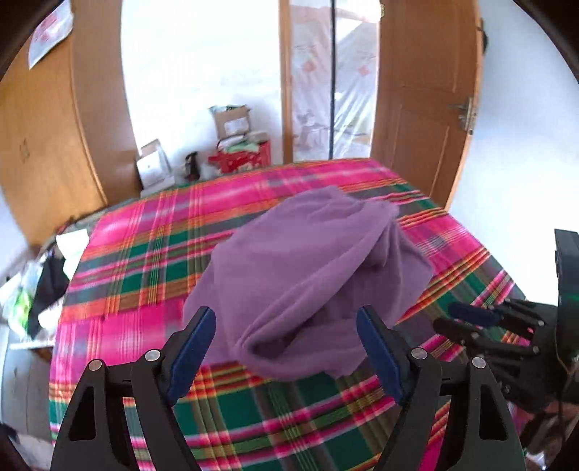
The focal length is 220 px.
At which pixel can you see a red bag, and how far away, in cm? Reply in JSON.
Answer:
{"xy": [242, 161], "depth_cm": 113.7}

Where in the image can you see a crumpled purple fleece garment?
[307, 271]

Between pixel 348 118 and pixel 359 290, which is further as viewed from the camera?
pixel 348 118

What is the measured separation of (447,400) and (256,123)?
57.48 inches

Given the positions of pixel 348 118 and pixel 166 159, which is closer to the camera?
pixel 166 159

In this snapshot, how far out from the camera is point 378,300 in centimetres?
20.9

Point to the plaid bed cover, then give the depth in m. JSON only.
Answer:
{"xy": [144, 260], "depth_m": 0.289}

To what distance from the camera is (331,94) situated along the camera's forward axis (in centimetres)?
136.4

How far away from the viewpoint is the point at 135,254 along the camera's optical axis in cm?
29.9

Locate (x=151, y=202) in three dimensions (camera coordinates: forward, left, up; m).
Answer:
(0.411, 0.296, 0.101)

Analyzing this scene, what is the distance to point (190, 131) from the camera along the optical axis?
45.32 inches

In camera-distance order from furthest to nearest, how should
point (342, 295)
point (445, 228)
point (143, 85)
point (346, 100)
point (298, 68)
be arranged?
point (346, 100)
point (298, 68)
point (143, 85)
point (445, 228)
point (342, 295)

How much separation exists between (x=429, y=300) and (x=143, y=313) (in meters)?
0.346

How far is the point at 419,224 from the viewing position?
317 millimetres

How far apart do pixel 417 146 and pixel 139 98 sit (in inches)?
72.22

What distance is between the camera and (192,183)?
0.455m

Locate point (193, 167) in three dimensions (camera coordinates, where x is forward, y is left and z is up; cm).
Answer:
(121.9, 58.7, 50.4)

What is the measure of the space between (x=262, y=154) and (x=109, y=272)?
1034mm

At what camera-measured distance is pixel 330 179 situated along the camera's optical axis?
1.397 ft

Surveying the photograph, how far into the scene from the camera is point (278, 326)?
16.7cm
